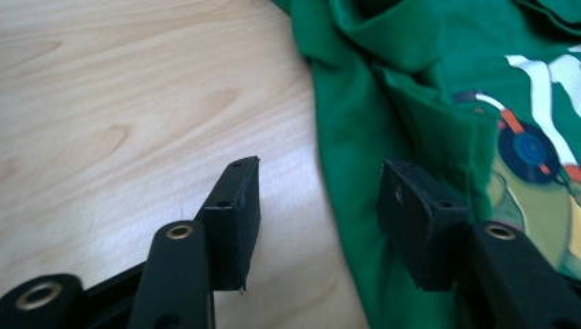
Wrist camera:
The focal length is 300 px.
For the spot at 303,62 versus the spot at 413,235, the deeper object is the spot at 303,62.
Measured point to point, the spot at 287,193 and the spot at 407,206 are 5.0 cm apart.
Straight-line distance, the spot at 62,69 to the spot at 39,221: 7.4 cm.
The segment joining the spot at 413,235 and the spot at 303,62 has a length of 10.4 cm.
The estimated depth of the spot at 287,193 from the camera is 11.7 cm.
